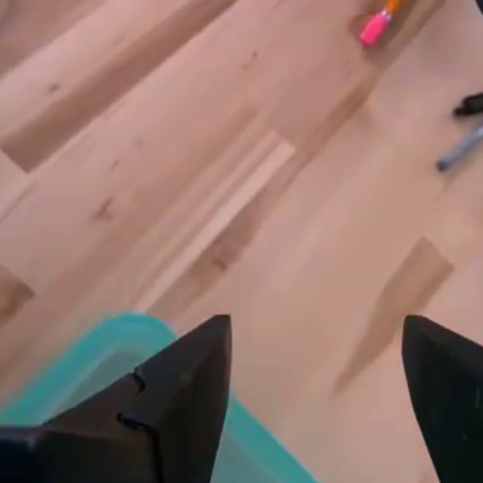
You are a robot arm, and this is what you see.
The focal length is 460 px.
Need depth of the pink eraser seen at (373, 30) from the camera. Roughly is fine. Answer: 0.30 metres
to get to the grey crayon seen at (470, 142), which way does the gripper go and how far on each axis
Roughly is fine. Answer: 0.12 metres right; 0.02 metres up; 0.23 metres forward
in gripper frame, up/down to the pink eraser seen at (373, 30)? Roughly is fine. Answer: 0.09 metres up
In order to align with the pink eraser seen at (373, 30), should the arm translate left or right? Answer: right
